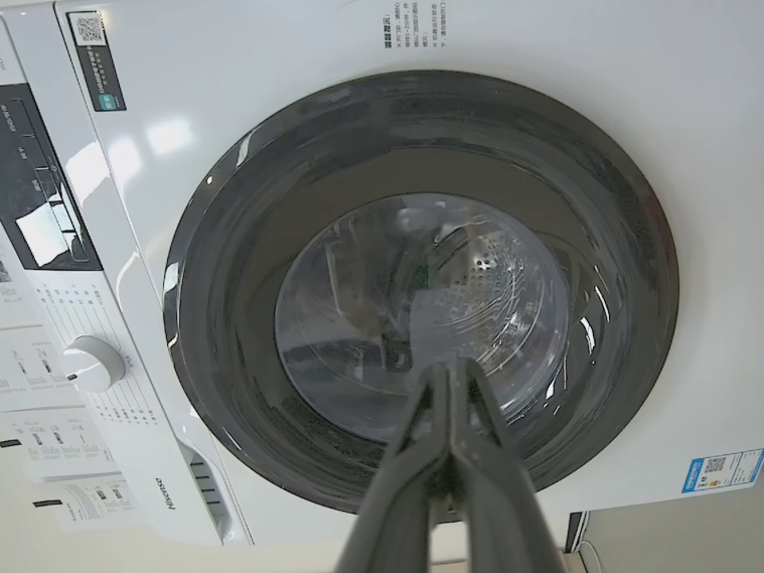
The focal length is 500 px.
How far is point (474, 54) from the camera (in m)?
0.34
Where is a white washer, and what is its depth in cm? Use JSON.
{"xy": [667, 107], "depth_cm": 36.9}
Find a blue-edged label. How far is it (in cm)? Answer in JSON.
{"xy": [716, 471], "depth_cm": 60.1}
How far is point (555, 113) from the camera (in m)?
0.35
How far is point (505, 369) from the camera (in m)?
0.55
